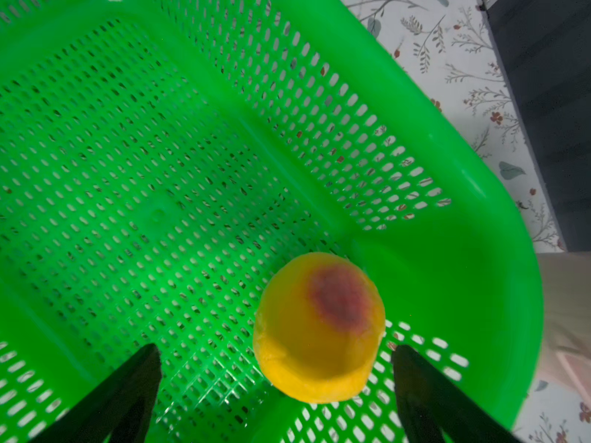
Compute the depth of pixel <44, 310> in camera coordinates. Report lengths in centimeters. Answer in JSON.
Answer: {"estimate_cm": 14.6}
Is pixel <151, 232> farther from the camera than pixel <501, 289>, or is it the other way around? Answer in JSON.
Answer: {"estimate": "pixel <151, 232>"}
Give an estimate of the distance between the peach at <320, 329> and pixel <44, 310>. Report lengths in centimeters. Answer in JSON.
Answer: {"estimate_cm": 17.1}
